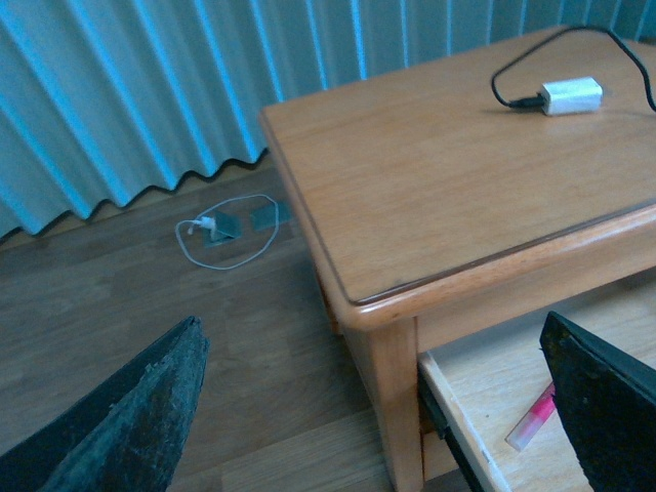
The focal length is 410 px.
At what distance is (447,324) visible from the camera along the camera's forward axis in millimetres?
335

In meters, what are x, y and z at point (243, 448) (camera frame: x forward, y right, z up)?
(0.753, -0.156, -0.364)

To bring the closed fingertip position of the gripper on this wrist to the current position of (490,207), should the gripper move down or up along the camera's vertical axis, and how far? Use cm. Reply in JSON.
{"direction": "up", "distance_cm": 5.4}

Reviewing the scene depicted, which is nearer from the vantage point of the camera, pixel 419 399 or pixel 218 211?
pixel 419 399

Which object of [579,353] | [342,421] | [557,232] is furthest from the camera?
[342,421]

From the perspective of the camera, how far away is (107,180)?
138.5 centimetres

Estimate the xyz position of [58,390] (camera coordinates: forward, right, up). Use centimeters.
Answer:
(92.3, -61.3, -31.5)

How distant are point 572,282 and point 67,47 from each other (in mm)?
1377

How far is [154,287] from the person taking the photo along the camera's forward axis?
1.133m

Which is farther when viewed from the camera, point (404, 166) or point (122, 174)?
point (122, 174)

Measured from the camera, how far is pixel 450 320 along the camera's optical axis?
332mm

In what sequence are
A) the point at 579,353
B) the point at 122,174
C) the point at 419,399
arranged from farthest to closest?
the point at 122,174 → the point at 419,399 → the point at 579,353

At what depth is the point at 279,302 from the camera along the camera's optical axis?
101.2 centimetres

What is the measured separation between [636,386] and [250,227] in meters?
1.242

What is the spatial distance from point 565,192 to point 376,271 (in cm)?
17.1

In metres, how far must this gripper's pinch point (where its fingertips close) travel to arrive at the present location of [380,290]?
0.183

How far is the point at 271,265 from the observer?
1123 mm

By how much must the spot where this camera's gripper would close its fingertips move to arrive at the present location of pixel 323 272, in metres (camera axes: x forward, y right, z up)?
(0.213, -0.014, 0.003)

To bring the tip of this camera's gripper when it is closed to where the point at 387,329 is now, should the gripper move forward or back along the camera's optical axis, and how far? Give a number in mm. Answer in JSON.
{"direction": "forward", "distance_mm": 210}

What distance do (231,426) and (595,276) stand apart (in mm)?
687

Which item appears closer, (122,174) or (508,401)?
(508,401)

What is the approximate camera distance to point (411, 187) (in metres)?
0.372

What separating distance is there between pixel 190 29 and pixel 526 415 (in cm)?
130.9

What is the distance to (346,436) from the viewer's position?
0.738 metres

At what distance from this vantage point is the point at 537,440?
1.264 feet

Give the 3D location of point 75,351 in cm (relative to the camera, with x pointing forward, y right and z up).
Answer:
(100.5, -62.7, -24.6)

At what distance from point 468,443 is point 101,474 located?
0.324 m
